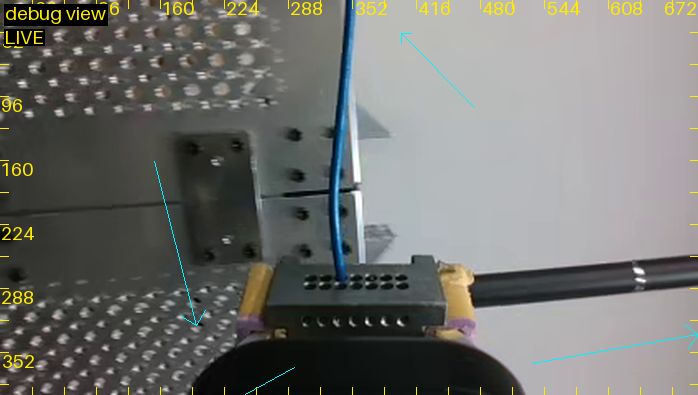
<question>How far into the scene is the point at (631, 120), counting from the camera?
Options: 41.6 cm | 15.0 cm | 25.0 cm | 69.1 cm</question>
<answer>41.6 cm</answer>
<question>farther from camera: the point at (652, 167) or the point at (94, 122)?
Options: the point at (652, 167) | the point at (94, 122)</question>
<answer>the point at (652, 167)</answer>
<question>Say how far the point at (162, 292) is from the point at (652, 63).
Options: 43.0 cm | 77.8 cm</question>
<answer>43.0 cm</answer>
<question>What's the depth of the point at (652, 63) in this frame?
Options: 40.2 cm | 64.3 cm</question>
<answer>40.2 cm</answer>
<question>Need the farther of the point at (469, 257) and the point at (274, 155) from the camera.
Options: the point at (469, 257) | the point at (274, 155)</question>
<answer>the point at (469, 257)</answer>
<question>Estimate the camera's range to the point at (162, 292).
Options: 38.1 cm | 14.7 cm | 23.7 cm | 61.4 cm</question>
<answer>38.1 cm</answer>
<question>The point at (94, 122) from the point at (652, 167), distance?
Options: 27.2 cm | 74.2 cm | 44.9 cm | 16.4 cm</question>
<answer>44.9 cm</answer>
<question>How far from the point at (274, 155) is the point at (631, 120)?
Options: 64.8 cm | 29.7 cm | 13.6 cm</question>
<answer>29.7 cm</answer>
